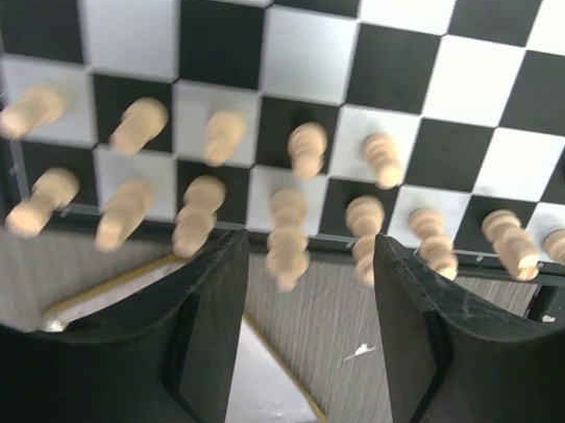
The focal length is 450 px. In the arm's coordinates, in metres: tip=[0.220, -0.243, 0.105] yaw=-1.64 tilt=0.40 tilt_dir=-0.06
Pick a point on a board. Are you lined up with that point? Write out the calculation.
Board: at (496, 48)
Where the gripper would land: (309, 187)
Gap right in the image ≈ 0.078 m
Gap up in the image ≈ 0.050 m
Image right, in the arm's axes = (cos(yaw), sin(yaw)) = (cos(-1.64), sin(-1.64)) = (-0.069, -0.998)
Image up, in the arm's axes = (-sin(yaw), cos(yaw)) = (0.998, -0.069)
Move = gap right × image right + gap up × image up = 0.078 × (-0.069, -0.998) + 0.050 × (0.998, -0.069) = (0.045, -0.081) m
Goal = tip + move = (0.220, -0.243) + (0.045, -0.081) = (0.265, -0.324) m
Length of the move = √(0.045² + (-0.081)²) = 0.093 m
Lined up (within 0.02 m)? 0.093 ≥ 0.02, so no
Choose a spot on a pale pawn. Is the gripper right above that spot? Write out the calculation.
Pale pawn: at (39, 108)
Where the gripper would land: (309, 187)
Gap right in the image ≈ -0.108 m
Gap up in the image ≈ 0.031 m
Image right, in the arm's axes = (cos(yaw), sin(yaw)) = (cos(-1.64), sin(-1.64)) = (-0.069, -0.998)
Image up, in the arm's axes = (-sin(yaw), cos(yaw)) = (0.998, -0.069)
Move = gap right × image right + gap up × image up = -0.108 × (-0.069, -0.998) + 0.031 × (0.998, -0.069) = (0.038, 0.106) m
Goal = tip + move = (0.220, -0.243) + (0.038, 0.106) = (0.258, -0.137) m
Length of the move = √(0.038² + 0.106²) = 0.113 m
Lined up (within 0.02 m)? 0.113 ≥ 0.02, so no
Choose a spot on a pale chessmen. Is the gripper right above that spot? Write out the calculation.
Pale chessmen: at (54, 190)
Where the gripper would land: (309, 187)
Gap right in the image ≈ -0.115 m
Gap up in the image ≈ -0.009 m
Image right, in the arm's axes = (cos(yaw), sin(yaw)) = (cos(-1.64), sin(-1.64)) = (-0.069, -0.998)
Image up, in the arm's axes = (-sin(yaw), cos(yaw)) = (0.998, -0.069)
Move = gap right × image right + gap up × image up = -0.115 × (-0.069, -0.998) + (-0.009) × (0.998, -0.069) = (-0.001, 0.115) m
Goal = tip + move = (0.220, -0.243) + (-0.001, 0.115) = (0.219, -0.128) m
Length of the move = √((-0.001)² + 0.115²) = 0.115 m
Lined up (within 0.02 m)? 0.115 ≥ 0.02, so no
